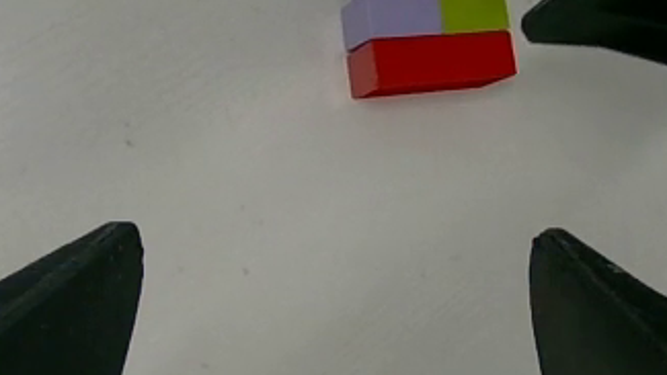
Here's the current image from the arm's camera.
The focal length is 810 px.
Suppose the image is cut in two down the middle and only the right piece is saved. Is the small lime green plastic brick near (475, 7) in the saved piece? Format: JSON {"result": "yes"}
Rotate this image 180 degrees: would the small lime green plastic brick near (475, 7) then appear higher than the red lego near (401, 66)? Format: JSON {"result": "no"}
